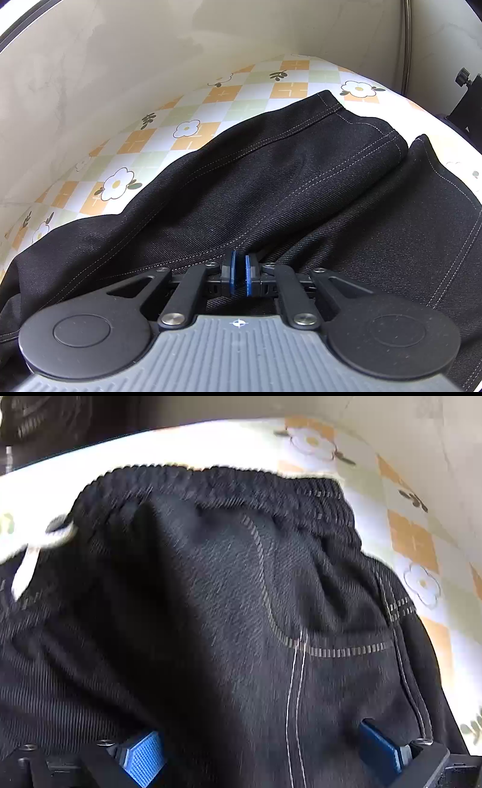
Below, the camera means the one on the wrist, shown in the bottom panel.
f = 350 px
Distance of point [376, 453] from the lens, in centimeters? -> About 38.8 cm from the camera.
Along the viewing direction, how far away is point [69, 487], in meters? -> Roughly 0.243 m.
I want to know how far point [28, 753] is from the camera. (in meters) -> Looks like 0.080 m.
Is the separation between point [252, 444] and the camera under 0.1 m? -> no
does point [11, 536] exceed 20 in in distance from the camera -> no
